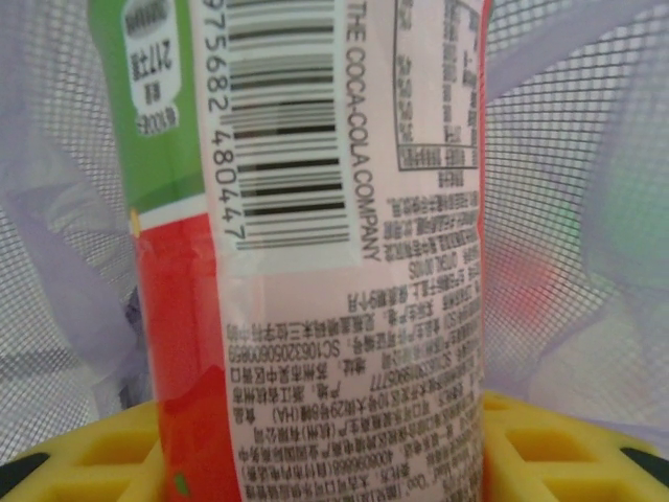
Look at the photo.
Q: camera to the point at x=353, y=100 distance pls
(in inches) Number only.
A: 1.9
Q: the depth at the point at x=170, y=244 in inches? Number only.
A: 2.0
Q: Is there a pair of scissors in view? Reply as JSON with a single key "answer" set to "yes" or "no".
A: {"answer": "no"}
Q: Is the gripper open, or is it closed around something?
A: It is closed around the labelled item between its yellow fingers.
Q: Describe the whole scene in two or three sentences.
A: A packaged item with a red, green and pale label covered in printed text and a barcode fills the middle of the view, with yellow gripper fingers on either side of it. Behind it is white mesh fabric with pale purplish edging. Blurry patches of green and red show through on the right.
